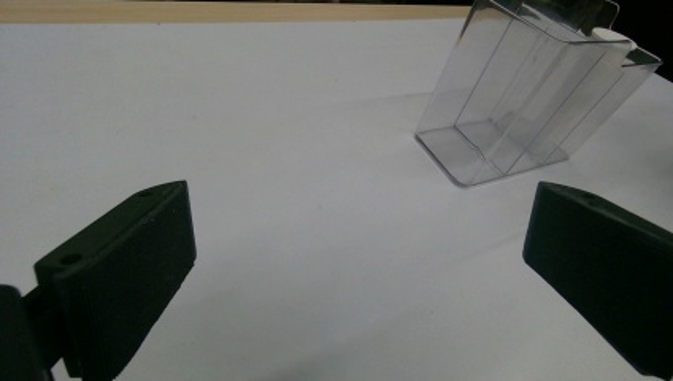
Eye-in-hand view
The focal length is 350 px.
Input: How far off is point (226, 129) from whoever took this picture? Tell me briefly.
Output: It's 22.3 cm away.
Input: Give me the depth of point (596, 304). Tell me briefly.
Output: Close to 7.4 cm.
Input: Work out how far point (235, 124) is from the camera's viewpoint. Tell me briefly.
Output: Maybe 22.8 cm.
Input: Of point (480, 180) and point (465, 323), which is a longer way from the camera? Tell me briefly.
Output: That's point (480, 180).
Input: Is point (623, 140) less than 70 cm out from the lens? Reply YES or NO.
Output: YES
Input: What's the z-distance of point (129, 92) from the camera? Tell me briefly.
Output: Roughly 22.8 cm from the viewpoint.
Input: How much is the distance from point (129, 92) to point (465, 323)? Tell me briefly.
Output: approx 24.6 cm
